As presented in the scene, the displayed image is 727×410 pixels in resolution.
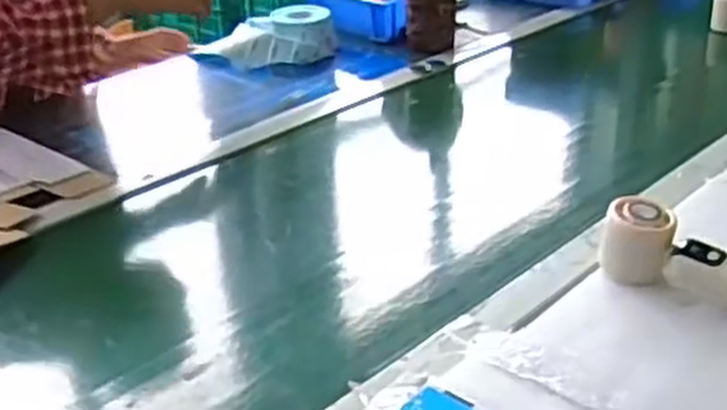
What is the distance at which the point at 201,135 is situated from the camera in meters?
1.51

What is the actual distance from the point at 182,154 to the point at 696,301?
3.254 ft

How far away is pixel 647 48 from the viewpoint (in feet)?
6.04

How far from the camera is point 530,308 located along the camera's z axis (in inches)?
28.42

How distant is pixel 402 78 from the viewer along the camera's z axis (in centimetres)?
130.6

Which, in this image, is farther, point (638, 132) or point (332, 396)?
point (638, 132)

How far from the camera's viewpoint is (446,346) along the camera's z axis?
69.5 centimetres

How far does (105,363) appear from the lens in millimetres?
1400

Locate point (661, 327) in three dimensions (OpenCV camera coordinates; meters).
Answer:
(0.231, 0.095, 0.691)

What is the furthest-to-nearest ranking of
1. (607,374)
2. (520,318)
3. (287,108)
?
1. (287,108)
2. (520,318)
3. (607,374)

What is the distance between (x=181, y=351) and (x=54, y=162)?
57.5 cm

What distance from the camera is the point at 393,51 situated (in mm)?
1396

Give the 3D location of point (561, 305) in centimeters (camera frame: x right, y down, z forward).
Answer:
(15.8, 8.0, 71.3)

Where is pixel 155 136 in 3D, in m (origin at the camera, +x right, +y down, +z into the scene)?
(-0.341, -0.112, 1.492)

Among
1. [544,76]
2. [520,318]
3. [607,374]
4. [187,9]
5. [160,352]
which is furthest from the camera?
[544,76]

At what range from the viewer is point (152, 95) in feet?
4.84

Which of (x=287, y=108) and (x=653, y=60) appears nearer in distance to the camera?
(x=287, y=108)

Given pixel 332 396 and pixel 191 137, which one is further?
pixel 191 137

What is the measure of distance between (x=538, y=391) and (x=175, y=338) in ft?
3.24

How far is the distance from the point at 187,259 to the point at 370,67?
90.3 centimetres

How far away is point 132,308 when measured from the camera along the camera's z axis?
144.0 cm

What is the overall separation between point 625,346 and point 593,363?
0.116 feet

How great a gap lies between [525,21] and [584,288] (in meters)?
0.96
